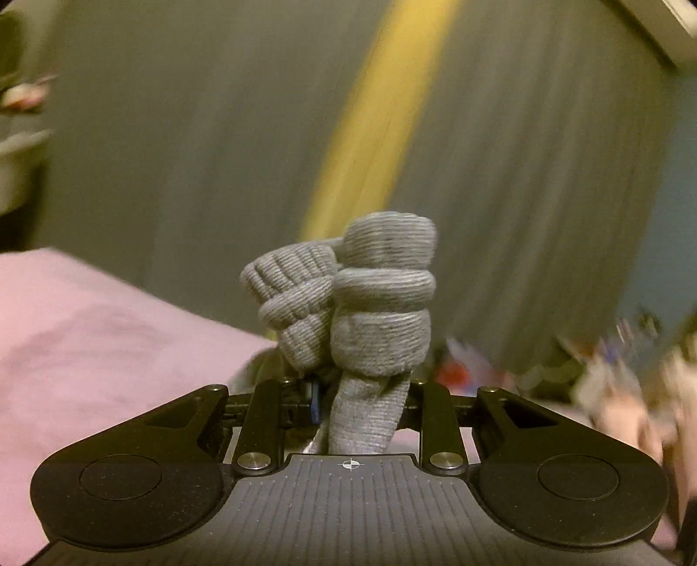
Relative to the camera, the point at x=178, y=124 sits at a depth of 929 mm.
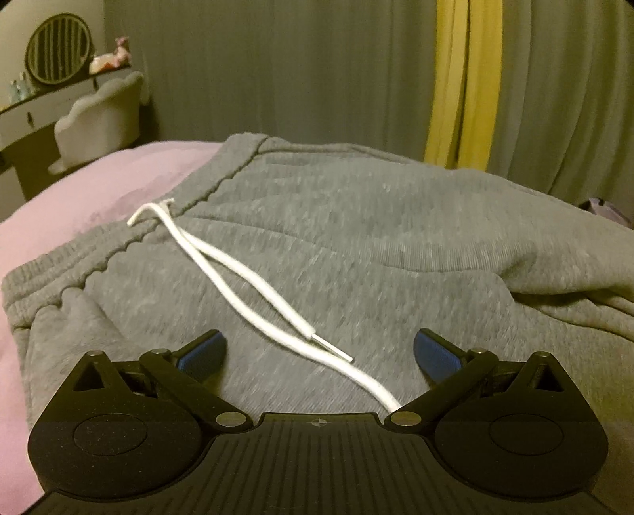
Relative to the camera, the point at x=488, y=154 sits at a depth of 889 mm.
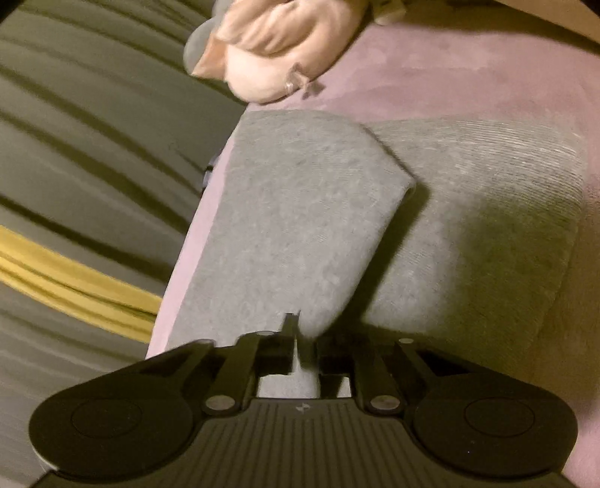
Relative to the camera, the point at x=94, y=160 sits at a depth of 811 mm.
